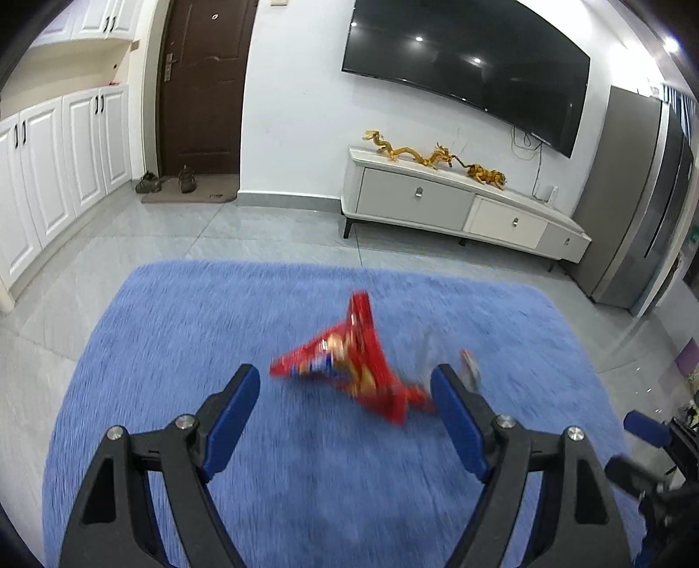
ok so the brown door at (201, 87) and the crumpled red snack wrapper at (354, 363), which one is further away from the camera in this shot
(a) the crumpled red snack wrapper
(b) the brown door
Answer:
b
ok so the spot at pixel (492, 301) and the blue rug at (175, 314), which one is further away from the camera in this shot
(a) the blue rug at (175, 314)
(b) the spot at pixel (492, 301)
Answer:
b
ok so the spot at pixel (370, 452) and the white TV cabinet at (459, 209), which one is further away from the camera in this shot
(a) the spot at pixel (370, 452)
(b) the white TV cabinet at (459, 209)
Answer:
b
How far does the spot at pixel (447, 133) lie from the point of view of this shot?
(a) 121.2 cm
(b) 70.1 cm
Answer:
a
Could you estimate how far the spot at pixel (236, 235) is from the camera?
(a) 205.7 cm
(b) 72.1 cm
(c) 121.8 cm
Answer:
c
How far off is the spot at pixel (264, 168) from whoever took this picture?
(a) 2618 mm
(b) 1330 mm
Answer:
b
